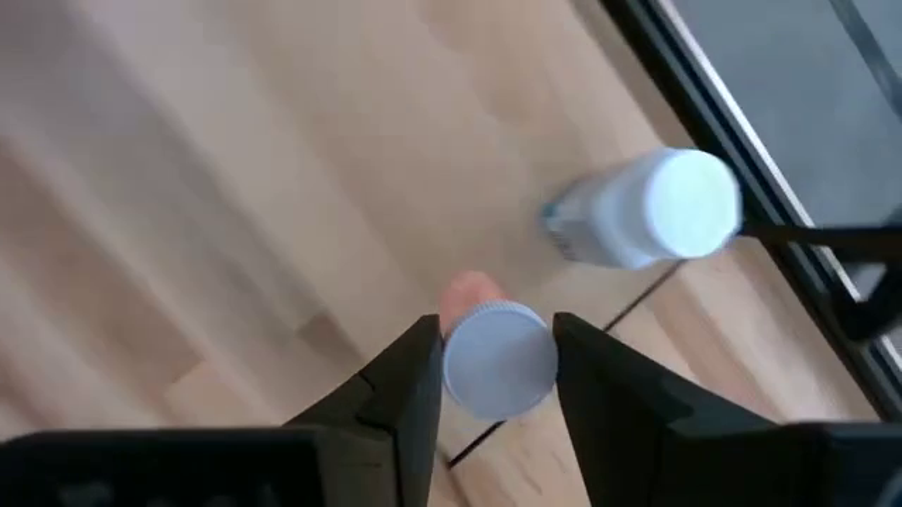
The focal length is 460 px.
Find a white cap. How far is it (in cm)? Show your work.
Pixel: (493, 358)
Opposite edges: (458, 402), (542, 318)
Span in the image = √((542 - 458)² + (402 - 318)²) = 119 px
Physical span ≈ 2.5 cm
Distance = focal length × physical span / span in the image = 460 × 2.5 / 119 = 9.7 cm
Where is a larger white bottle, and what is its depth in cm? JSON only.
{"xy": [651, 211], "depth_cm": 15.7}
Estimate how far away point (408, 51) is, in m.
0.213
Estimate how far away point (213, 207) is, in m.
0.244
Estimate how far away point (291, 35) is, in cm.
20.2
